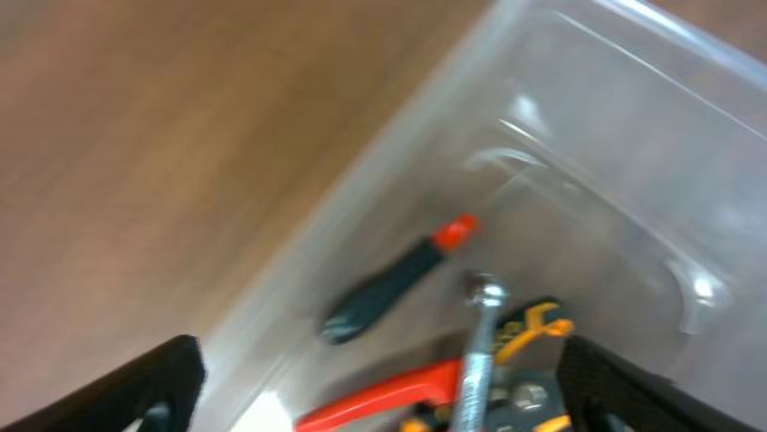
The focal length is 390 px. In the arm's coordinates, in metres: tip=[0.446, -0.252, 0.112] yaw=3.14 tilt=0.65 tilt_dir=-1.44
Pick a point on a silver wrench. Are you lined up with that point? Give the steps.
Silver wrench: pixel (488, 294)
Where the gripper would land if lowered vertically: (404, 320)
Error right in the picture ≈ 0.043 m
Error up in the picture ≈ 0.014 m
Picture right, in the arm's axes = (cos(yaw), sin(yaw)) = (cos(3.14), sin(3.14)) = (-1.000, 0.002)
Picture up, in the arm's axes = (-sin(yaw), cos(yaw)) = (-0.002, -1.000)
Move = error right × picture right + error up × picture up = 0.043 × (-1.000, 0.002) + 0.014 × (-0.002, -1.000) = (-0.043, -0.014) m
Target = tip + move = (0.446, -0.252) + (-0.043, -0.014) = (0.403, -0.266) m
Distance to move = √((-0.043)² + (-0.014)²) = 0.045 m
Lined up (within 0.02 m)? 0.045 ≥ 0.02, so no
